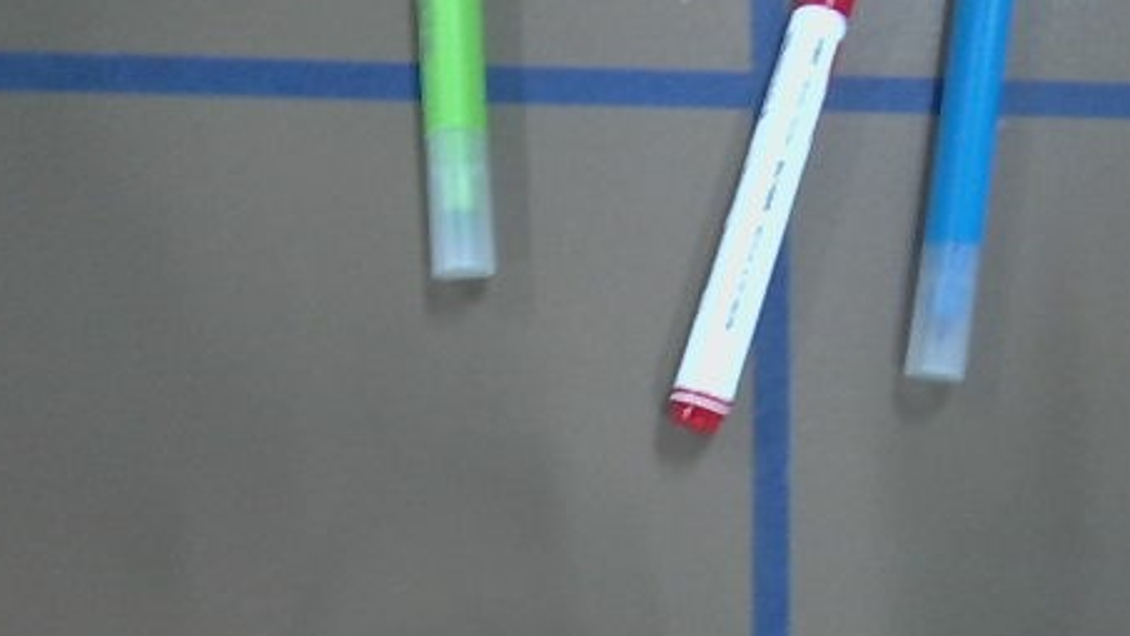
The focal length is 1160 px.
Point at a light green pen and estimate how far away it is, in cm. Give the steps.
Location: (445, 198)
Edge pixels: (423, 78), (482, 75)
Apparent size = √((482 − 423)² + (78 − 75)²) = 59 px
Physical size ≈ 1.5 cm
Distance from the camera = focal length × physical size / apparent size = 1160 × 1.5 / 59 = 29.5 cm
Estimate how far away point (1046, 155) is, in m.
0.32
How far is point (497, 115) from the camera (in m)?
0.30
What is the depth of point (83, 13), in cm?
30.0
